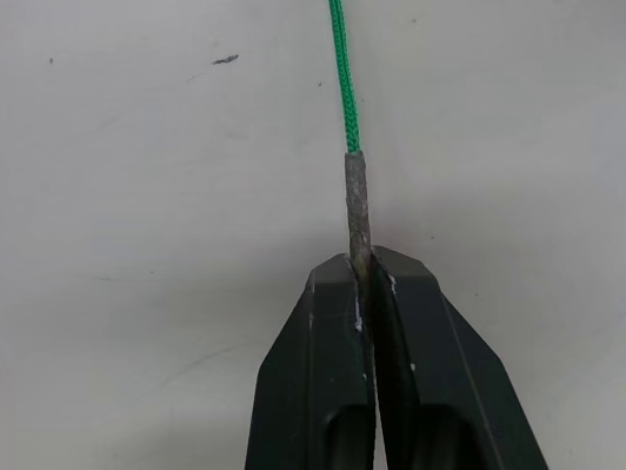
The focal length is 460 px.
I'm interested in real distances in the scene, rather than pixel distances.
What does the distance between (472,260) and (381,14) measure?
0.203 feet

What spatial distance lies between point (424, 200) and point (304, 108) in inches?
1.38

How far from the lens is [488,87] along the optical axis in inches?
4.26

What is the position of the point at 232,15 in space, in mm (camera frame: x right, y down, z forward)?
(-20, -54, 113)

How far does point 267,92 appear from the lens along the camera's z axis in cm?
11.0

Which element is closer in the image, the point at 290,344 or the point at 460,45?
the point at 290,344

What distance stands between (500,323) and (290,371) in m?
0.057

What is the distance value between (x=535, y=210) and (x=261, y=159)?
0.210 feet

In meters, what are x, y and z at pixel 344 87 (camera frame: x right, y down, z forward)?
(0.007, -0.034, 0.107)

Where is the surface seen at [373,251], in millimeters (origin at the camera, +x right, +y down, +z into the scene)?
(12, 3, 93)

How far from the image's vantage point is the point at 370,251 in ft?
0.311

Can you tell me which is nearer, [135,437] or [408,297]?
[408,297]

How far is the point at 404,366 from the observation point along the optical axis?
6.4cm

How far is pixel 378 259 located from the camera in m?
0.086

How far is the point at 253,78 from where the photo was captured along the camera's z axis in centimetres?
11.1

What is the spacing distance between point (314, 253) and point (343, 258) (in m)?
0.016

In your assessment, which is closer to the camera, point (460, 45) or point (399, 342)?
point (399, 342)

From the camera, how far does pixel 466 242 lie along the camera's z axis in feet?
0.337

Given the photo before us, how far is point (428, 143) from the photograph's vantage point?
4.14 inches

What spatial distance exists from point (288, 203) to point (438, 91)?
44 mm

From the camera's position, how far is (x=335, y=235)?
0.341 feet
